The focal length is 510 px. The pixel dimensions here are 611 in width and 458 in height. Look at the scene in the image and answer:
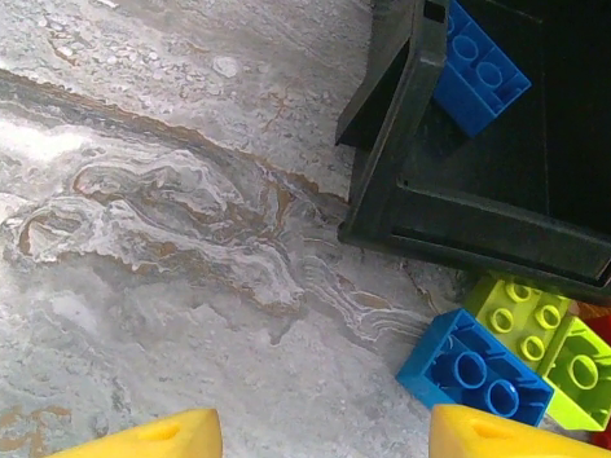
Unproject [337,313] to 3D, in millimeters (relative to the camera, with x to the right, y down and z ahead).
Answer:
(12, 33, 195)

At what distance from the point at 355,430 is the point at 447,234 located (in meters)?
0.078

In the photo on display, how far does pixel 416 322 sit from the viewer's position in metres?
0.203

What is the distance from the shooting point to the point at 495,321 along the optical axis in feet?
0.614

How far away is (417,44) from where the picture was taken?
0.479ft

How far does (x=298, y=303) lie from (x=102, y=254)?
7.2cm

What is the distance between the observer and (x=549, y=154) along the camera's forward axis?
24.9cm

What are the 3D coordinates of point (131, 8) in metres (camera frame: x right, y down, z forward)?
(-0.072, -0.091, 0.213)

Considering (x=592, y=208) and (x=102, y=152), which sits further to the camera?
(x=592, y=208)

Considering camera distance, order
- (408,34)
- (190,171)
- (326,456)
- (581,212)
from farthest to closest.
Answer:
(581,212), (190,171), (326,456), (408,34)

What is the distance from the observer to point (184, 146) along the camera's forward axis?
0.654 feet

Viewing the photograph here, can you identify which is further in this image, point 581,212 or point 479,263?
point 581,212

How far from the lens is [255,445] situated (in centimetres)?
17.0

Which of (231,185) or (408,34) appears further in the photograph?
(231,185)

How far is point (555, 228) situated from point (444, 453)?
128 millimetres

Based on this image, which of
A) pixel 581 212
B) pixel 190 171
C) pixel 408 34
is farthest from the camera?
pixel 581 212

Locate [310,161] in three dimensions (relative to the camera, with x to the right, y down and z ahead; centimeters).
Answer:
(0.2, -2.8, 21.4)

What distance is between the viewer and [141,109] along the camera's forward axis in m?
0.199

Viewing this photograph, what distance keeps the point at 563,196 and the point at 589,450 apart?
0.188 metres

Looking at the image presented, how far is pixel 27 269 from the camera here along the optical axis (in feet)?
0.551

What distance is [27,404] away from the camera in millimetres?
155
